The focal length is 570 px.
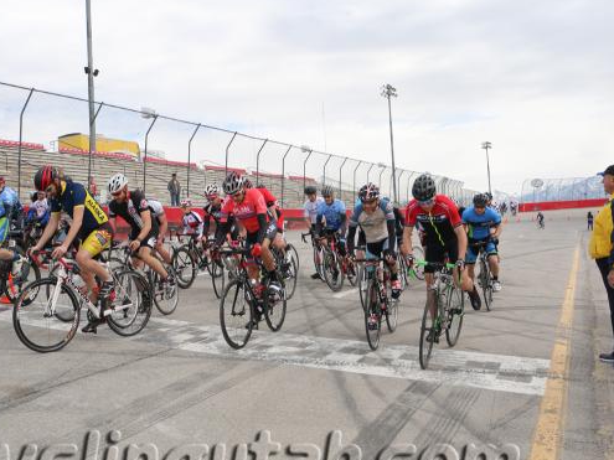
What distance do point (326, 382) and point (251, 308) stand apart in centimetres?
181

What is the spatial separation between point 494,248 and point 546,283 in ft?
10.4

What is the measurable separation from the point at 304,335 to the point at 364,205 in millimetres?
2061

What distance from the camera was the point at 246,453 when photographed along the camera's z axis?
11.4 feet

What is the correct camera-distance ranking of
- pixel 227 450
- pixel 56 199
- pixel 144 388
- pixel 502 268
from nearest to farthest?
pixel 227 450
pixel 144 388
pixel 56 199
pixel 502 268

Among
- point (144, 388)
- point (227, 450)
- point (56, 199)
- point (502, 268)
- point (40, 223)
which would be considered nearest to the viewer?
point (227, 450)

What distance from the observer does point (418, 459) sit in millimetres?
3403

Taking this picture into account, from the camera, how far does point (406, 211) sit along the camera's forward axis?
6639mm

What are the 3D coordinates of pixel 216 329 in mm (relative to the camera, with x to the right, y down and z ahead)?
(-1149, 1259, 7150)

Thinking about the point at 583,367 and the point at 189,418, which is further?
the point at 583,367

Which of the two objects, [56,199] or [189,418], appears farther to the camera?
[56,199]

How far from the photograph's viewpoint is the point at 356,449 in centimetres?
352

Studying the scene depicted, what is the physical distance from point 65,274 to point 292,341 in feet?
8.54

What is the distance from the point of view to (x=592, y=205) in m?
61.0

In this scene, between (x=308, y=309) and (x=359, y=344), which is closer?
(x=359, y=344)

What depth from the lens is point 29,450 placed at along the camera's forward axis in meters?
3.46

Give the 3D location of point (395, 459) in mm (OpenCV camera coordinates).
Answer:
(525, 1370, 3396)

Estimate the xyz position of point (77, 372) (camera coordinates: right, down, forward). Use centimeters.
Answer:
(-213, 133, 519)

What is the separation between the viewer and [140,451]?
347 cm

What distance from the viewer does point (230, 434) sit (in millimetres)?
3736

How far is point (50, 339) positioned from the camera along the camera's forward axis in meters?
6.14

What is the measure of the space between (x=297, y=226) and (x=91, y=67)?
583 inches

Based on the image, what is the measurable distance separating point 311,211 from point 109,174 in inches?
758
